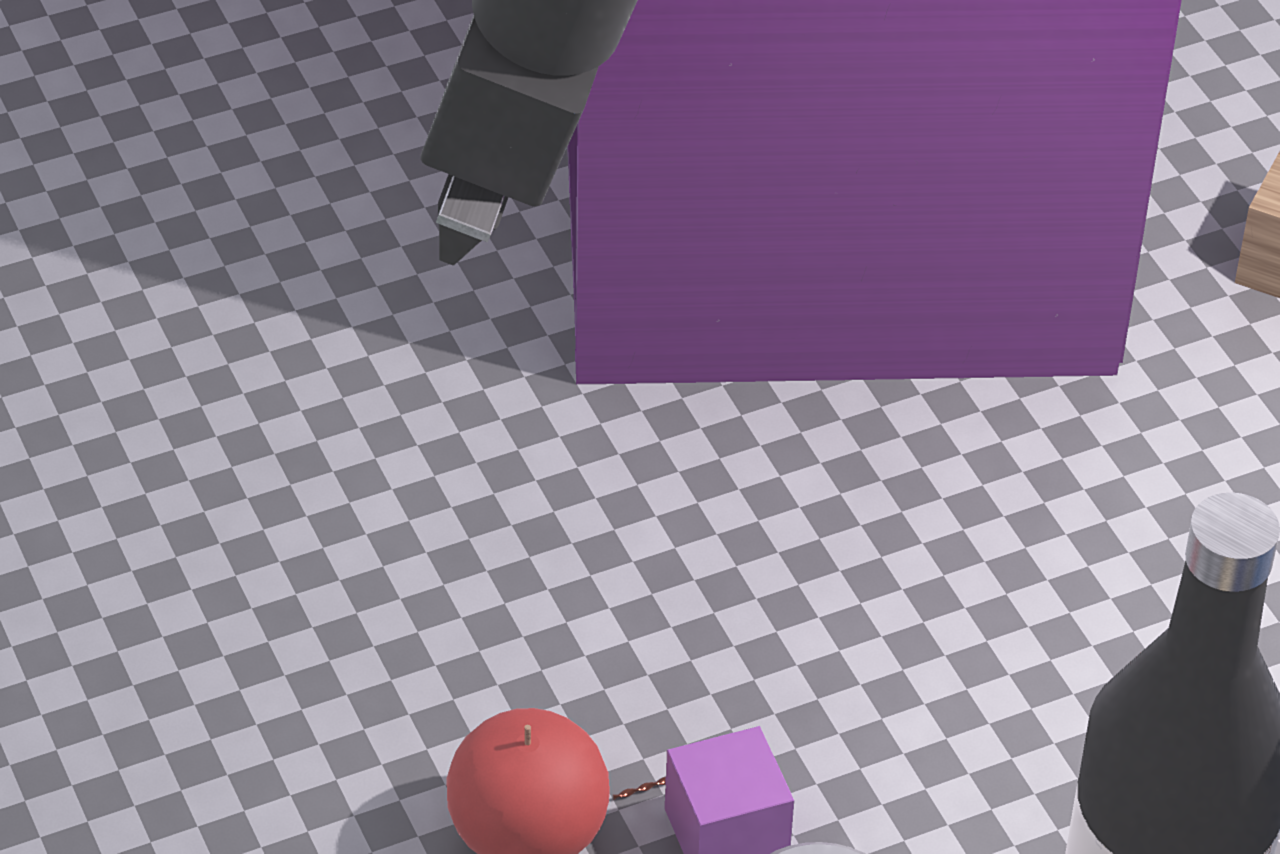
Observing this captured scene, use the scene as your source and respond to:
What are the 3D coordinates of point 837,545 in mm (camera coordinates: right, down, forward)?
(87, 52, 1671)

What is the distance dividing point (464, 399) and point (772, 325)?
0.145 m

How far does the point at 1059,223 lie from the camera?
5.485 ft

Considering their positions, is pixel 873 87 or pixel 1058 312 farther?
pixel 1058 312

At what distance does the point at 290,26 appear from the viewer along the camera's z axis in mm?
1901

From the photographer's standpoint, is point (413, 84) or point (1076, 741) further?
point (413, 84)

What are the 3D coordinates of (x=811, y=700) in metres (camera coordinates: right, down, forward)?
(0.073, 0.117, 1.611)

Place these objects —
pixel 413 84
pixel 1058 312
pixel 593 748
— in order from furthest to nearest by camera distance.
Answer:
1. pixel 413 84
2. pixel 1058 312
3. pixel 593 748

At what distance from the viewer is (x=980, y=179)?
5.413 feet

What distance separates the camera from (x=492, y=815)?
59.35 inches

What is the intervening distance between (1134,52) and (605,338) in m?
0.279

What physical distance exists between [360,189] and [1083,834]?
58.9 centimetres

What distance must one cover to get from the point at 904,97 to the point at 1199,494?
0.235 m

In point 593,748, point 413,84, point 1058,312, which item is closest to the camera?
point 593,748

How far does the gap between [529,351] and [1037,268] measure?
239 mm

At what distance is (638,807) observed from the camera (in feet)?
5.150

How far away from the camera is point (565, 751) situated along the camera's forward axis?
151.5cm

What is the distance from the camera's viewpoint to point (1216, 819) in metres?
1.339

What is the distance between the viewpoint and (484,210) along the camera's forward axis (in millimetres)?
1417

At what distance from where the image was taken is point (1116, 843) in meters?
1.367

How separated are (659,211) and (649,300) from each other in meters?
0.055

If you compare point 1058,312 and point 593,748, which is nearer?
point 593,748

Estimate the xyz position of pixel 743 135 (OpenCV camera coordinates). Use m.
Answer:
(0.045, -0.126, 1.625)
